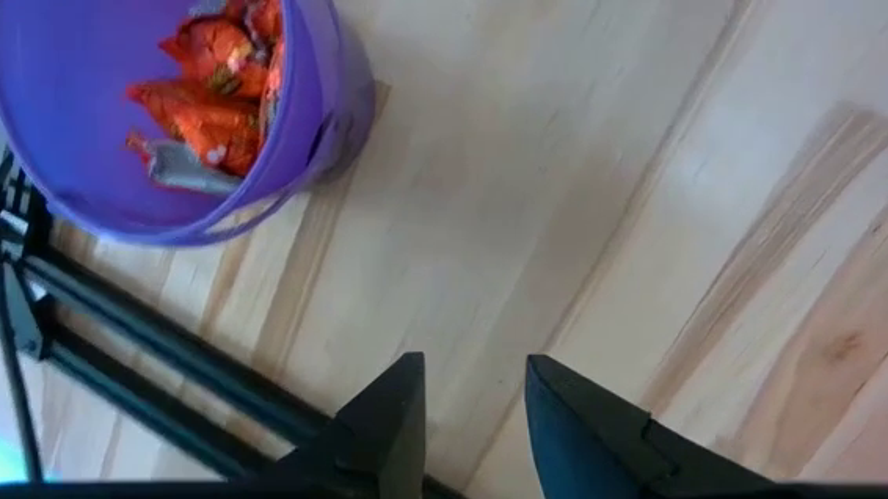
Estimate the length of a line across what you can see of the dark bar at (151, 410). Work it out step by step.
Physical size ≈ 2.6 cm
Endpoints: (143, 424), (164, 391)
Size in the image = √((164 - 143)² + (424 - 391)²) = 39 px
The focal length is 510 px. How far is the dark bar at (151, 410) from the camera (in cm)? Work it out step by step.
Depth = focal length × physical size / size in the image = 510 × 2.6 / 39 = 34.0 cm
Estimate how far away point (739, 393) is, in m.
0.261
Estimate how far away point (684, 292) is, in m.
0.259
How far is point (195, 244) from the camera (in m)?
0.224
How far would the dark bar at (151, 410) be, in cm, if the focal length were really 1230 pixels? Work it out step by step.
Depth = focal length × physical size / size in the image = 1230 × 2.6 / 39 = 82.0 cm
